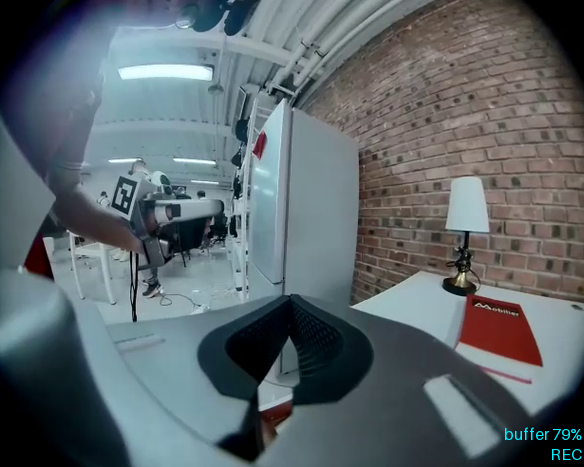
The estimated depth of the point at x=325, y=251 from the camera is 72.3 cm.
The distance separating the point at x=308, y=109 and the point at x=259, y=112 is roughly 76.0 cm.
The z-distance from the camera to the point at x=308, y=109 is 138.2 cm.
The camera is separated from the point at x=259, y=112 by 100.6 cm.
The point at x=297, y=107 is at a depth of 161.6 cm.
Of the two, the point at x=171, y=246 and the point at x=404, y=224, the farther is the point at x=404, y=224.
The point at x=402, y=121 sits 55.9 cm from the camera.
